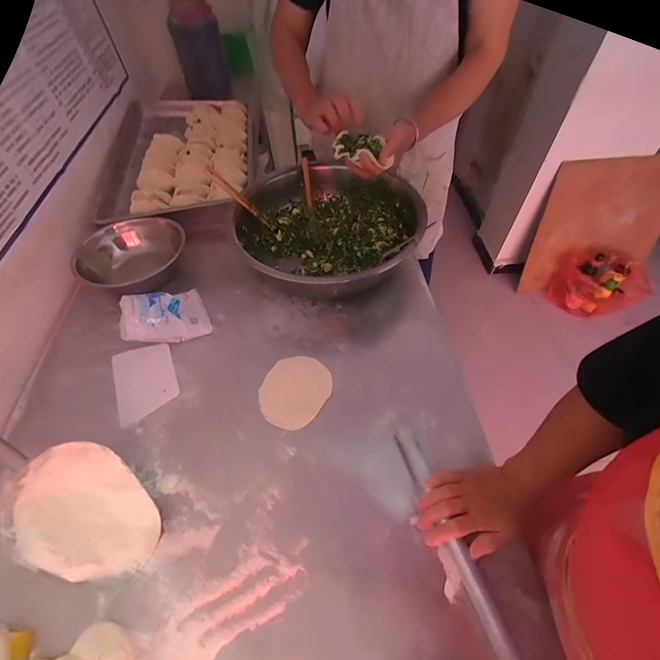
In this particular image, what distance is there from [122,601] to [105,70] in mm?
1294

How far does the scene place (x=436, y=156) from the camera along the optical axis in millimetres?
777

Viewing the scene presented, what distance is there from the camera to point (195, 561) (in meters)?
0.44

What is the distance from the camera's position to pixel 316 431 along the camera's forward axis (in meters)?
0.53

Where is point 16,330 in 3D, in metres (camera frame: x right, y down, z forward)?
(-0.561, 0.001, 0.591)

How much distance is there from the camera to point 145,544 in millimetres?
448

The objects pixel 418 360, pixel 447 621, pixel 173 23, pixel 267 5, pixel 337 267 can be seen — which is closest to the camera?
pixel 447 621

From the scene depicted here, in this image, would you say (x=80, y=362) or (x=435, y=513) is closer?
(x=435, y=513)

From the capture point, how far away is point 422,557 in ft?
1.44

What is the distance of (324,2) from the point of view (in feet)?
2.20

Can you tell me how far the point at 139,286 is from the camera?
2.433ft

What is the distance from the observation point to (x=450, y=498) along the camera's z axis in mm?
441

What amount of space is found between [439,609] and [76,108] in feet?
4.13

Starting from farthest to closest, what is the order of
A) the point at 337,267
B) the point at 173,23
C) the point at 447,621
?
the point at 173,23 → the point at 337,267 → the point at 447,621

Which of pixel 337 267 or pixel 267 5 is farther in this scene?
pixel 267 5

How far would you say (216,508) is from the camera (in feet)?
1.57

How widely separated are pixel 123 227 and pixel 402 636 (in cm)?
87.7

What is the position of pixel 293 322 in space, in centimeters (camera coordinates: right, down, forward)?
(-7.4, -1.6, 67.2)

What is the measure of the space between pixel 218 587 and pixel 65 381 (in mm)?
433

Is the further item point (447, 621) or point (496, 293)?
point (496, 293)

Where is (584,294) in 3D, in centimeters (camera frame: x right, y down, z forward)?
(115.8, -16.1, 150.0)

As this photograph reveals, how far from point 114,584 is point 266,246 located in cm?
64.7

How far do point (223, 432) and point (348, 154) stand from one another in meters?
0.53
